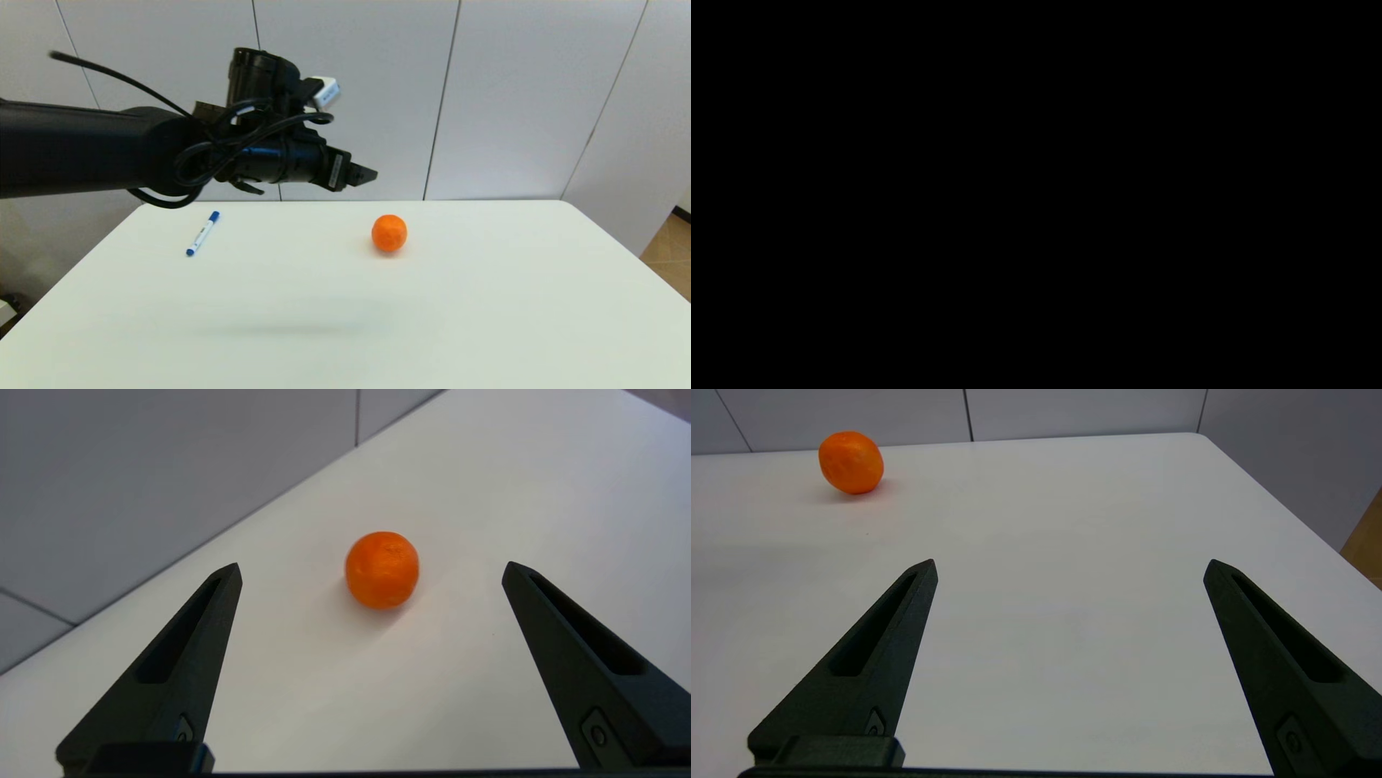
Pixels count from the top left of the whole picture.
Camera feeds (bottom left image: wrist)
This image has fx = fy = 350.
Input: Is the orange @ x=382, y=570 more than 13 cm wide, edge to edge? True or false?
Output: False.
